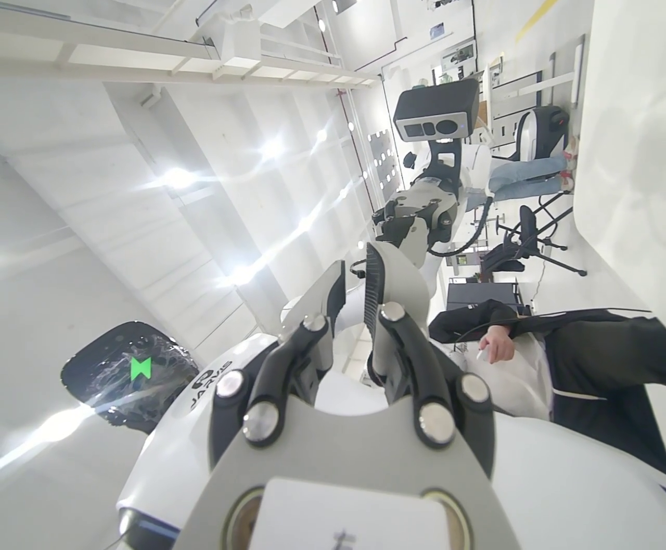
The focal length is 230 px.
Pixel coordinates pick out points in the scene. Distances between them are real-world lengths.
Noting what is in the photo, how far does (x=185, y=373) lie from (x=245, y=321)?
4676mm

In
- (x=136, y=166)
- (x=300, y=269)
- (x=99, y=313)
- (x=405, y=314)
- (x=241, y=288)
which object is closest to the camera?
(x=405, y=314)

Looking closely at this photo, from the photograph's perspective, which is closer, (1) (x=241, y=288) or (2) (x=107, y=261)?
(2) (x=107, y=261)

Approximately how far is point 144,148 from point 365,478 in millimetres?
5309

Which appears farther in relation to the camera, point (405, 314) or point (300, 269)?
point (300, 269)

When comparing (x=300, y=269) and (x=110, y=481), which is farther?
(x=300, y=269)

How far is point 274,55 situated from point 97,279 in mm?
4912

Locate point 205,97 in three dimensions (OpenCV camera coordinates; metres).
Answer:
(-2.524, -2.738, 3.979)

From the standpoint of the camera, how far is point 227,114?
4.225 meters

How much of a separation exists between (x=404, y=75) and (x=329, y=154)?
2.578 metres

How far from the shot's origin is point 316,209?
5.663 meters

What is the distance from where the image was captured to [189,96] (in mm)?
3817

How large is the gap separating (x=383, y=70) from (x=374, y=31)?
73.6 centimetres

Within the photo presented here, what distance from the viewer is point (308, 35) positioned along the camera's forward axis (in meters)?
5.303

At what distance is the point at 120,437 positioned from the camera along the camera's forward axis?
247.8 centimetres

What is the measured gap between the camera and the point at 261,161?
4.662 metres

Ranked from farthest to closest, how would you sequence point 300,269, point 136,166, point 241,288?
point 300,269, point 241,288, point 136,166

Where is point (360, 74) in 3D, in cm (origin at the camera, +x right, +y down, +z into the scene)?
(18.5, -459.4, 582.5)

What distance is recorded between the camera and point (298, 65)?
4794 millimetres

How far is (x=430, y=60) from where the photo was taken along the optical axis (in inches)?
206.43

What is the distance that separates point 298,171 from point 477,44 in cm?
456.6

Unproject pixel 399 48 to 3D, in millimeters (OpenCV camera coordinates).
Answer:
(1069, -4820, 5347)

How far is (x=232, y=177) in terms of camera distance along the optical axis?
423.5 cm
